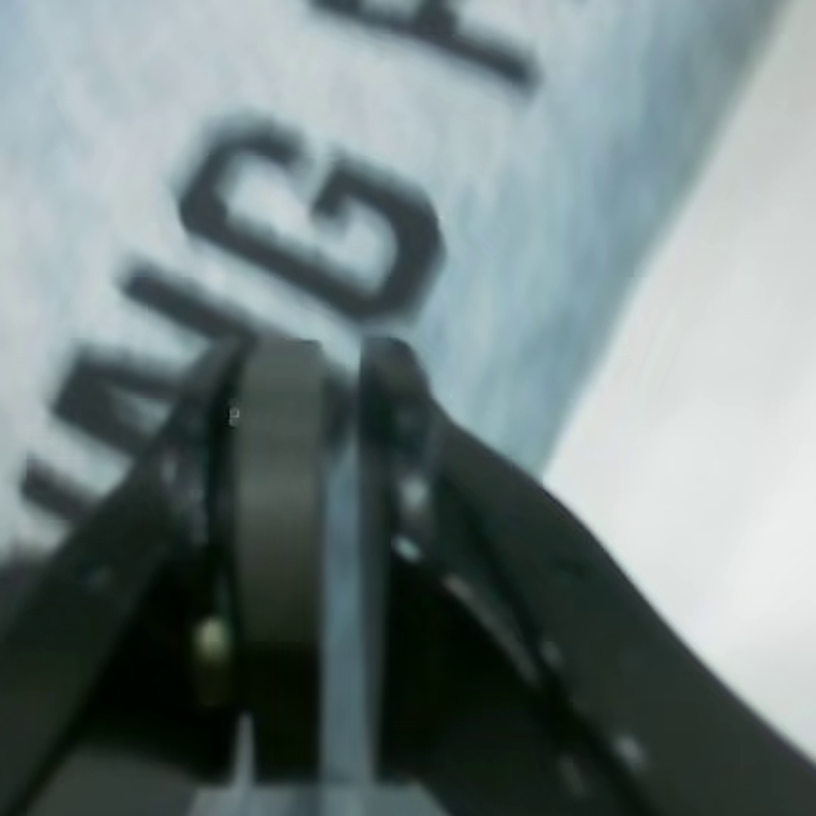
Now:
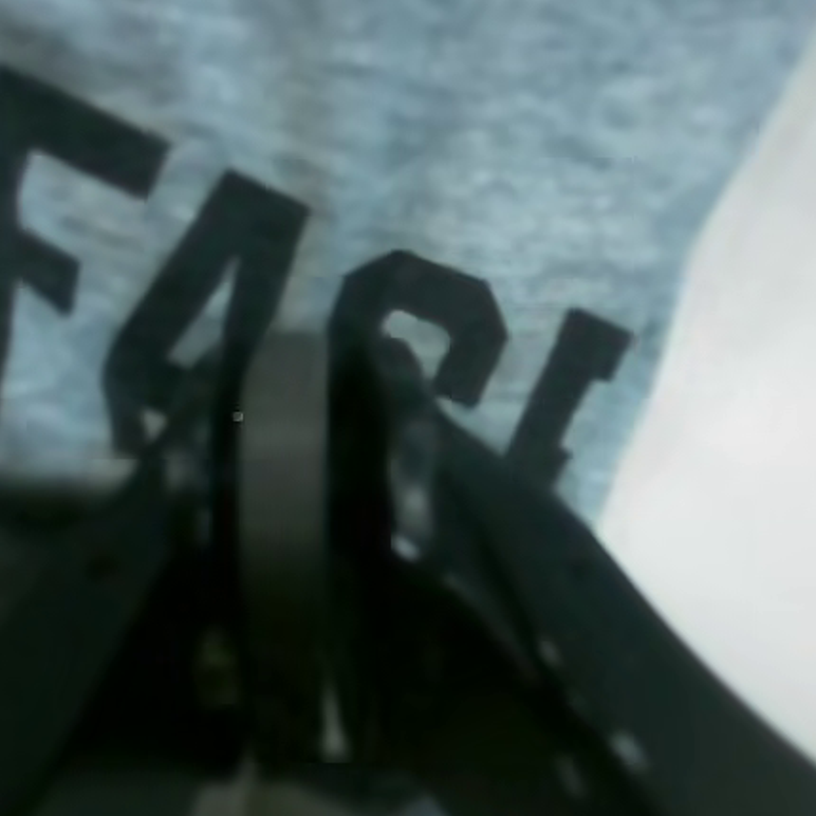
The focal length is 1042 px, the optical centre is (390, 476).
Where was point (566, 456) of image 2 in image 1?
hidden
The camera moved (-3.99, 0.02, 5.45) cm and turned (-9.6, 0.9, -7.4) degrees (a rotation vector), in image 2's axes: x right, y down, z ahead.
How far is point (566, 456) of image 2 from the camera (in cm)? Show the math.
Match in image 1: hidden, so can't triangulate
Estimated depth: about 11.5 cm
